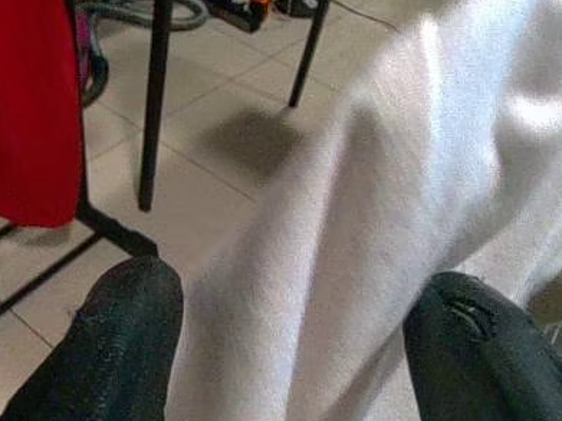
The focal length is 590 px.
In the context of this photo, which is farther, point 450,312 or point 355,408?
point 355,408

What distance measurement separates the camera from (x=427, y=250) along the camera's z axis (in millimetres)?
89

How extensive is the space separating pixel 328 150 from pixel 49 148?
802 millimetres

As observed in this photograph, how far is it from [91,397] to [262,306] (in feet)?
0.117

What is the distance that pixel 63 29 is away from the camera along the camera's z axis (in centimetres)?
72.8

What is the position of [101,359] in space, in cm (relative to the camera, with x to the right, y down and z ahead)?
(-2.1, 1.7, 6.5)

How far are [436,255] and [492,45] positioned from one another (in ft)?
0.115

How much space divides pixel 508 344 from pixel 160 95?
94.9cm

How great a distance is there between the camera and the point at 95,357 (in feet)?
0.216

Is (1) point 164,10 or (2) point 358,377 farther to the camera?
(1) point 164,10

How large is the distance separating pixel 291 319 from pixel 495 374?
31 mm

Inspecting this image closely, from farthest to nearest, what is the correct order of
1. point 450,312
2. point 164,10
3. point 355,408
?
point 164,10
point 355,408
point 450,312

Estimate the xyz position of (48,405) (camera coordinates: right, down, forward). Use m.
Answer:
(-0.024, 0.020, 0.058)

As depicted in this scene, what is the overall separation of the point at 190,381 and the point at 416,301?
1.58 inches

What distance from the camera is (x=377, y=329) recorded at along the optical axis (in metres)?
0.096

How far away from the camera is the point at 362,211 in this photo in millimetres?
89

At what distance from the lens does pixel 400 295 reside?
0.090 metres

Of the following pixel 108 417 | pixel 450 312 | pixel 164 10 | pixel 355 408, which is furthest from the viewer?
pixel 164 10

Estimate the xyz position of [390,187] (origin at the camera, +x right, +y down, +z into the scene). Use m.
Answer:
(0.016, -0.003, 0.086)

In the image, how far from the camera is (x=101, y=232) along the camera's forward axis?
108.0cm

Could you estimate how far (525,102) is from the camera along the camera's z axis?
0.344ft

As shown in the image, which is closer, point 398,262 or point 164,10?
point 398,262

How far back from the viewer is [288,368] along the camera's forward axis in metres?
0.093
